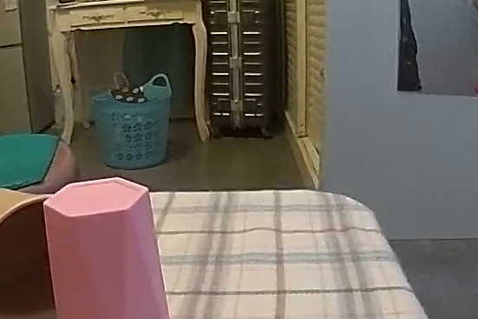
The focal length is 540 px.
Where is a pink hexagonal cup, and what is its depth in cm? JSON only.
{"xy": [101, 230], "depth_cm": 24.5}
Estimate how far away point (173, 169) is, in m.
2.201
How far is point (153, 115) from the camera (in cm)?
215.6
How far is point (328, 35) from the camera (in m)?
1.297
